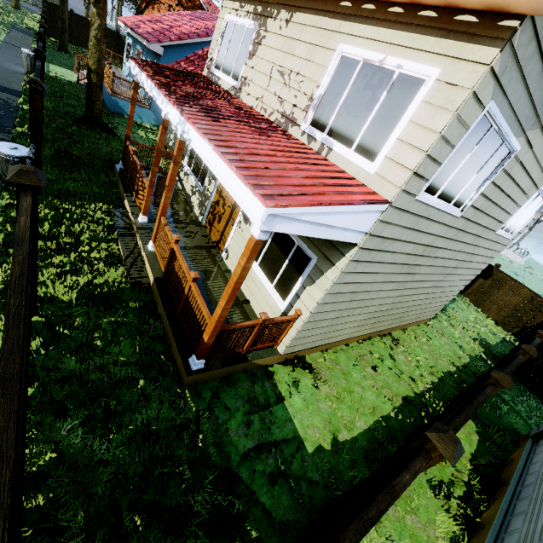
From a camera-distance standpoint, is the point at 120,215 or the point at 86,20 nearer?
the point at 120,215

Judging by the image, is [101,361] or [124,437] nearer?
[124,437]

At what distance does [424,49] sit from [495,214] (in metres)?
4.54

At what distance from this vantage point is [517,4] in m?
2.73

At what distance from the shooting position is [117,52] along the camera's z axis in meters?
29.3

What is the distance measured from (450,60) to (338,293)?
356cm

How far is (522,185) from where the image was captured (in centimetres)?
592

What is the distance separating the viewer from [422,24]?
11.7ft

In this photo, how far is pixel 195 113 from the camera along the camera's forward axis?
4.70 metres

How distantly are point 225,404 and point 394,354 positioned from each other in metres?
5.66

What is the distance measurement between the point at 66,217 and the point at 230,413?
579 cm

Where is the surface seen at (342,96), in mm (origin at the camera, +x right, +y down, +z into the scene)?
(1190, -2940, 4584)

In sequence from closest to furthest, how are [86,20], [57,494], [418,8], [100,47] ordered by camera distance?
[57,494], [418,8], [100,47], [86,20]

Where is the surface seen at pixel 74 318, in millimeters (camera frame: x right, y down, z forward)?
(-3373, 803, 4678)

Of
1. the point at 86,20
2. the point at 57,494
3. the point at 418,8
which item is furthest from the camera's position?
the point at 86,20

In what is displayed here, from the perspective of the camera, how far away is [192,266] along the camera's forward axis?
21.6 feet

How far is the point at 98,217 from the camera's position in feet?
22.5

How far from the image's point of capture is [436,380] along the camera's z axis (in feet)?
26.4

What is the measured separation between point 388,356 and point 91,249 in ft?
26.6

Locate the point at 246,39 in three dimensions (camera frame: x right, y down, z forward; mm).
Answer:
(-617, -5784, 6797)

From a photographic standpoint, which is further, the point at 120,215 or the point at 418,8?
the point at 120,215

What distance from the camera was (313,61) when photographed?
5.03 metres

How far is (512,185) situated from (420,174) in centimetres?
359
